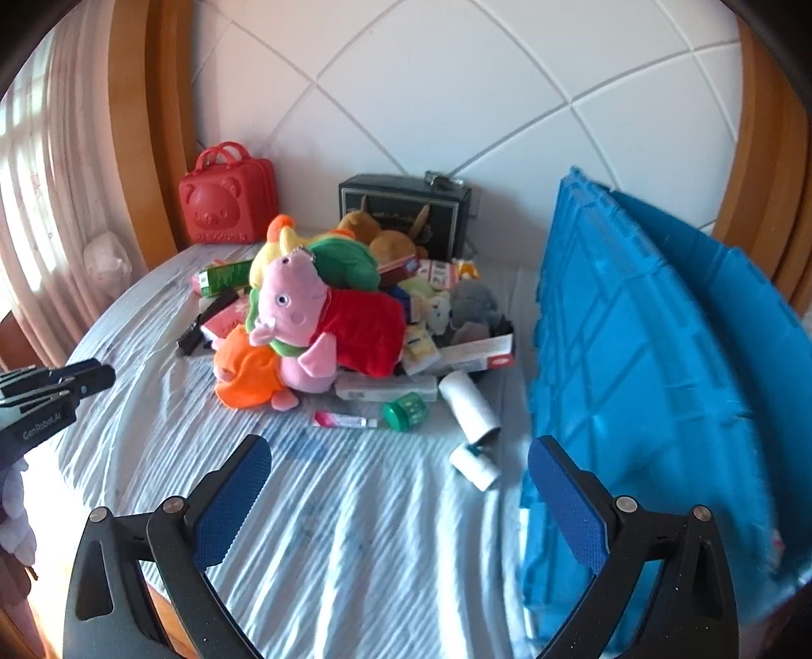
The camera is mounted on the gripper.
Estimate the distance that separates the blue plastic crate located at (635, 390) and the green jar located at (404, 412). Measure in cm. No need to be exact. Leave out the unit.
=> 27
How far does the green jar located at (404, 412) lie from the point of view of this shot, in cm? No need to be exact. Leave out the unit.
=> 37
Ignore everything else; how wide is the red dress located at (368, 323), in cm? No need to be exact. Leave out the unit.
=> 10
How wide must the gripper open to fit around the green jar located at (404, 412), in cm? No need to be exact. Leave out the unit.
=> 5
